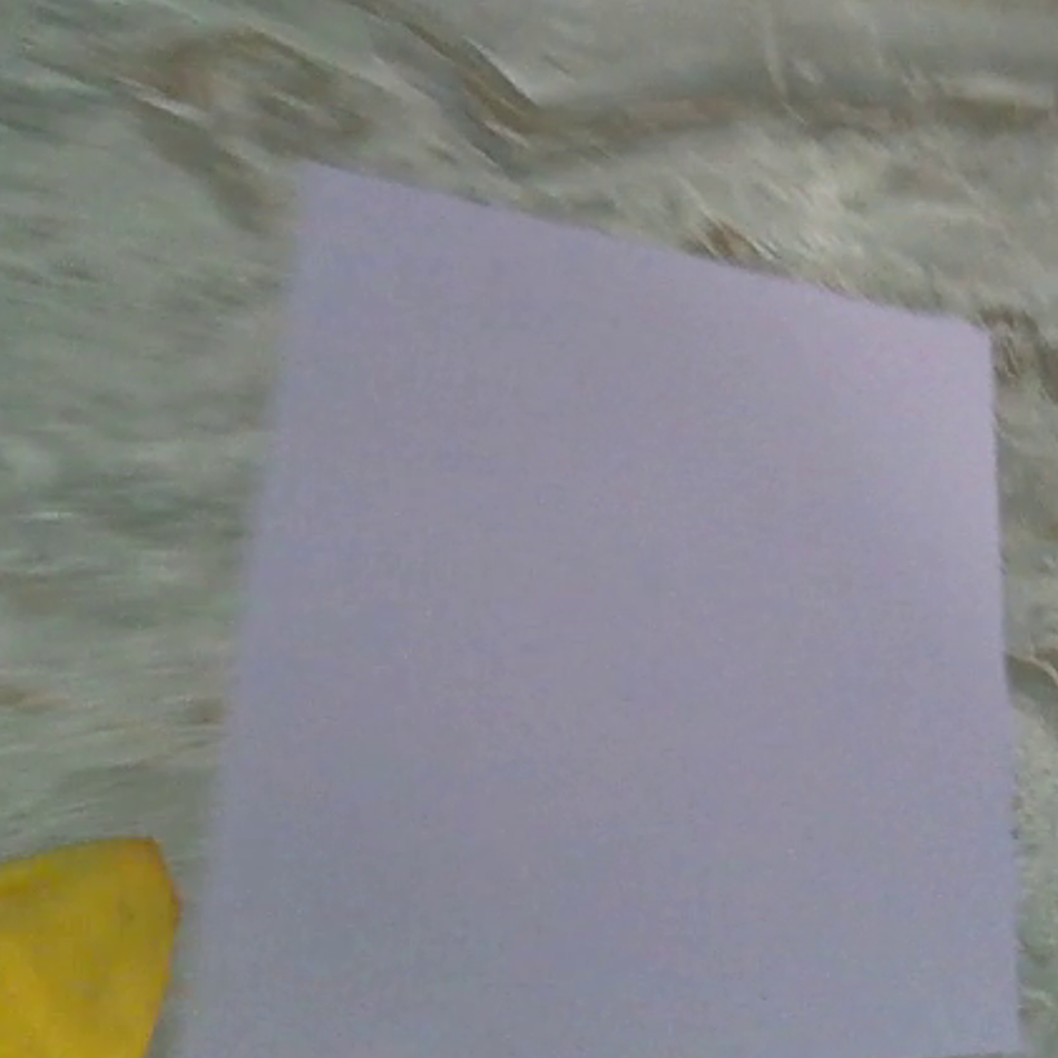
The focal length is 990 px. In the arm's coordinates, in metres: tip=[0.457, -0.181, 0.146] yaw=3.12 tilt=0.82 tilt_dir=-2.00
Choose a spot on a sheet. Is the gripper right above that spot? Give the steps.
Sheet: pixel (621, 694)
Where the gripper would land: (424, 845)
Offset right in the picture ≈ 0.042 m
Offset up in the picture ≈ 0.033 m
Picture right, in the arm's axes = (cos(yaw), sin(yaw)) = (cos(3.12), sin(3.12)) = (-1.000, 0.022)
Picture up, in the arm's axes = (-sin(yaw), cos(yaw)) = (-0.022, -1.000)
Move = offset right × picture right + offset up × picture up = 0.042 × (-1.000, 0.022) + 0.033 × (-0.022, -1.000) = (-0.043, -0.032) m
Goal = tip + move = (0.457, -0.181) + (-0.043, -0.032) = (0.414, -0.213) m
Length of the move = √((-0.043)² + (-0.032)²) = 0.054 m
Lined up (within 0.02 m)? 0.054 ≥ 0.02, so no
